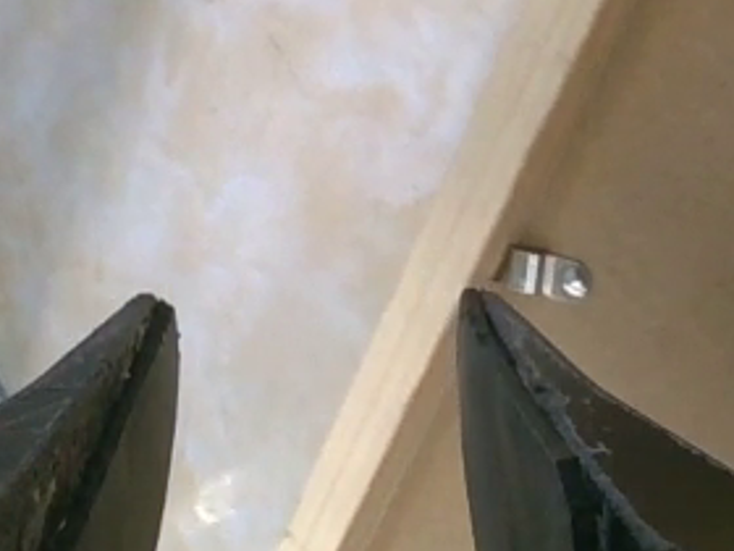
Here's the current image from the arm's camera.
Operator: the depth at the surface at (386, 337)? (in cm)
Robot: 22.7cm
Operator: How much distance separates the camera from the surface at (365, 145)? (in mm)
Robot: 253mm
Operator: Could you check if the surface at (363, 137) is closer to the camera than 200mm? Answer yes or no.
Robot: no
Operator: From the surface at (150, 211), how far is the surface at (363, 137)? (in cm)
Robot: 8.7cm
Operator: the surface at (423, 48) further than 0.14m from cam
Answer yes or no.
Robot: yes
